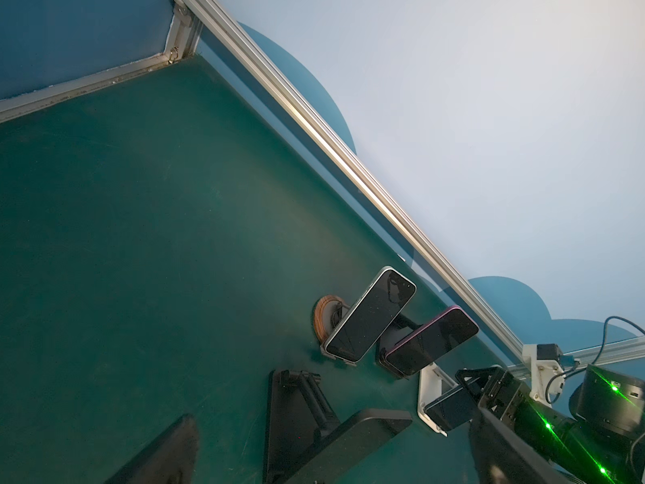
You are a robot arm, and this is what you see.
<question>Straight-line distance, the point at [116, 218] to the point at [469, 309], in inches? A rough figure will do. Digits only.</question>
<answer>29</answer>
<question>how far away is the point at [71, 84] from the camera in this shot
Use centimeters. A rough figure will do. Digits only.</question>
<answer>36</answer>
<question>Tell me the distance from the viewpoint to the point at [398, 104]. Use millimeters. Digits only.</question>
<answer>472</answer>
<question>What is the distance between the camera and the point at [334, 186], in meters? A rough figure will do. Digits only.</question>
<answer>0.58</answer>
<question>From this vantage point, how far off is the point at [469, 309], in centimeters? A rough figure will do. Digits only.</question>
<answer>67</answer>
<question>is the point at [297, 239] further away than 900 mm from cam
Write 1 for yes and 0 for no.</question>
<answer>0</answer>
